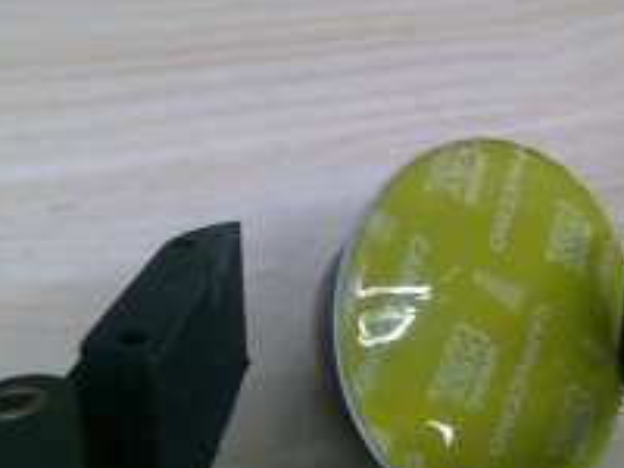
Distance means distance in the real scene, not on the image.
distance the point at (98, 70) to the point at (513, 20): 9.7 cm.
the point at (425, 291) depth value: 8.9 cm.
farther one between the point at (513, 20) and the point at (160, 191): The point at (513, 20).
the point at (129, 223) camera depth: 13.7 cm.
